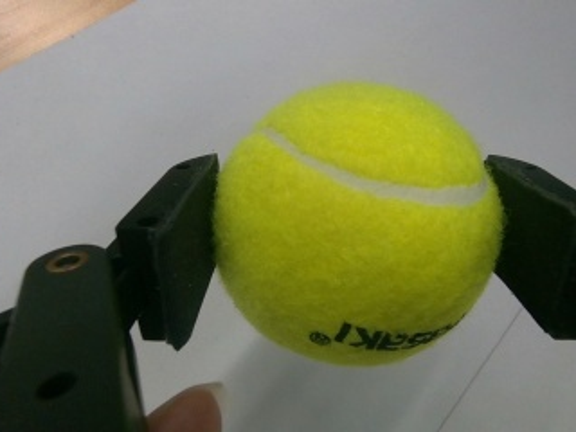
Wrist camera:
Q: How far should the jaws open to grab the tennis ball located at (359,211) (centimeters)? A rough figure will do. Write numbers in words.
A: seven centimetres
Q: Along the viewing direction, how far away is the tennis ball located at (359,211) (centimeters)? A rough figure will do. Write numbers in words.
A: eight centimetres
